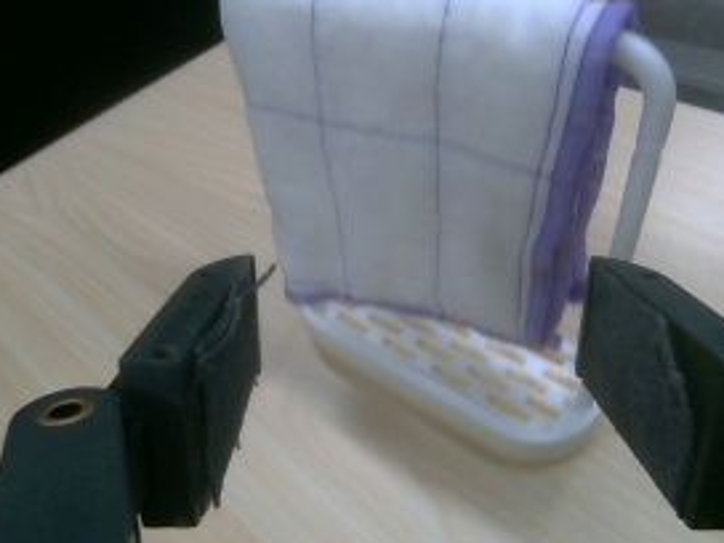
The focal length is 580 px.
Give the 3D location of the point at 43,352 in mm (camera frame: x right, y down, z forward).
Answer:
(-195, 50, 357)

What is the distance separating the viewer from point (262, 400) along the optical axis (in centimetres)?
31.2

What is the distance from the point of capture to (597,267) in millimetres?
93

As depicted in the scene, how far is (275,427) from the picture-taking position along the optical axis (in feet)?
0.984

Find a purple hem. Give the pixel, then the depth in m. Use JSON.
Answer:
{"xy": [568, 200], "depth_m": 0.173}

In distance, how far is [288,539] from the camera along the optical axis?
0.263 metres

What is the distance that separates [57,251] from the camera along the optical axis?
1.370ft

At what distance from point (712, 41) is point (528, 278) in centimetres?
172.3

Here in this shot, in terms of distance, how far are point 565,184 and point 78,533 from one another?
0.501 ft

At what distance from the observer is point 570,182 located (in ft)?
0.547

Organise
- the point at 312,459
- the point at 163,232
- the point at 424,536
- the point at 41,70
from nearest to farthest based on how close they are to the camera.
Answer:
1. the point at 424,536
2. the point at 312,459
3. the point at 163,232
4. the point at 41,70

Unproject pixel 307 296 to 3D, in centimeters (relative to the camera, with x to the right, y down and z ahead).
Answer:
(-2.5, 1.1, 26.6)

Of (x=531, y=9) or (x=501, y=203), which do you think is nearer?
(x=531, y=9)

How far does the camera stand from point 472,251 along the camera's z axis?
206mm

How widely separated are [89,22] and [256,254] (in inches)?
37.12

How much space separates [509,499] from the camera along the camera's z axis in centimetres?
26.0

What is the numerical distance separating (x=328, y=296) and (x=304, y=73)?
0.105 meters

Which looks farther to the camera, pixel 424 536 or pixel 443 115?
pixel 424 536
